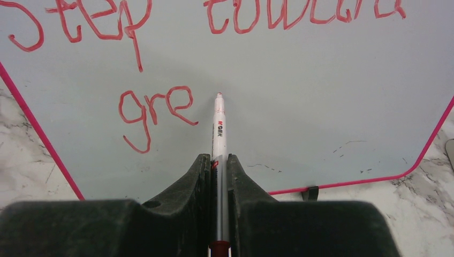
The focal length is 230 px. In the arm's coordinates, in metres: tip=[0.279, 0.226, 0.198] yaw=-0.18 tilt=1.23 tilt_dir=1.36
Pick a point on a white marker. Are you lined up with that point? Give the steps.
White marker: at (218, 129)
Spot straight below the gripper: (217, 190)
Offset right in the picture ≈ -0.001 m
Offset up in the picture ≈ 0.024 m
Picture right, in the arm's axes = (cos(yaw), sin(yaw)) = (cos(-0.18), sin(-0.18)) = (0.984, -0.179)
Picture up, in the arm's axes = (-sin(yaw), cos(yaw)) = (0.179, 0.984)
Move = offset right × picture right + offset up × picture up = -0.001 × (0.984, -0.179) + 0.024 × (0.179, 0.984) = (0.003, 0.024) m
New position = tip + move = (0.279, 0.226) + (0.003, 0.024) = (0.282, 0.250) m
Distance to move = √(0.003² + 0.024²) = 0.024 m
Lined up (within 0.02 m)? 0.024 ≥ 0.02, so no
